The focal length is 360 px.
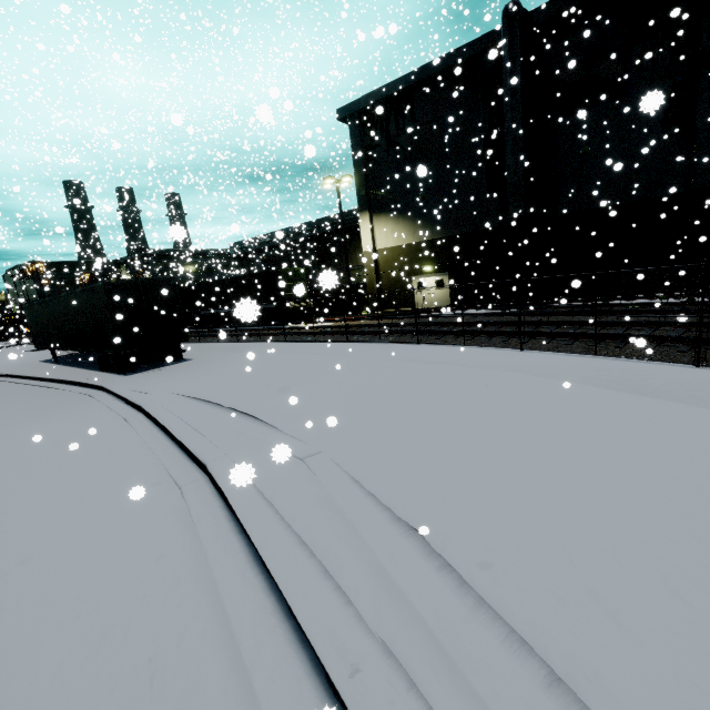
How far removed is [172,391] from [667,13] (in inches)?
1086

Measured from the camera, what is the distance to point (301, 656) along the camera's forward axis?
101 inches

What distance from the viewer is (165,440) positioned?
7.08 metres

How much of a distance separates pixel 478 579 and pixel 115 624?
3.15 metres

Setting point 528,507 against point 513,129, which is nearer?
point 528,507

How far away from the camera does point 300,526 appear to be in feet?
12.1

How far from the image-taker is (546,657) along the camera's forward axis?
2176 mm

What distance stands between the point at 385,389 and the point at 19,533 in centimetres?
623

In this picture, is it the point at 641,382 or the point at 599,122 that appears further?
the point at 599,122

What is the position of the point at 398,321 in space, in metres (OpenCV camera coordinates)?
(2.54, -1.96, 20.61)

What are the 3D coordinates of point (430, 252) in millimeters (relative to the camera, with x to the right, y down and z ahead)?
(5693, -7687, 26594)

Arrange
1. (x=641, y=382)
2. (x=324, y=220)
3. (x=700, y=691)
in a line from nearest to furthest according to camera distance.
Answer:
(x=700, y=691) → (x=641, y=382) → (x=324, y=220)

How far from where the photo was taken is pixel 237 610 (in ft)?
9.88

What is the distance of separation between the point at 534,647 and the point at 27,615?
14.3 ft

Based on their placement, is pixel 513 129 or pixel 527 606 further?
pixel 513 129

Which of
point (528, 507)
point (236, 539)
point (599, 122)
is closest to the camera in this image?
point (528, 507)

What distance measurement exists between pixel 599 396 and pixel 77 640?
738 centimetres

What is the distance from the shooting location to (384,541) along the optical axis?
3.26m

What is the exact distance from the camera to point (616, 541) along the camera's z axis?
2973 mm

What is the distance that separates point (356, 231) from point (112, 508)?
39962 millimetres

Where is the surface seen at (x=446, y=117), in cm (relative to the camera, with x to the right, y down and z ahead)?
(614, -1596, 2381)

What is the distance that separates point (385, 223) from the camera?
28.2 metres

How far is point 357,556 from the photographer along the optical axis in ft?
10.5
